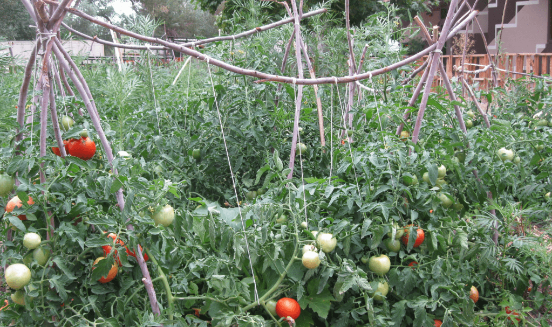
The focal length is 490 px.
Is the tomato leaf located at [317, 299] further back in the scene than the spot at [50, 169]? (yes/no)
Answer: Yes
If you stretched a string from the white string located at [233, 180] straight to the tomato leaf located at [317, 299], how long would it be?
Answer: The Euclidean distance from the white string located at [233, 180] to the tomato leaf located at [317, 299] measures 0.43 meters.
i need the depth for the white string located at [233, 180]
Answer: In camera coordinates, the white string located at [233, 180] has a depth of 1.50 meters.
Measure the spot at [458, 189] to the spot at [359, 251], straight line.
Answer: The distance from the spot at [458, 189] to the spot at [359, 251] is 0.45 meters.
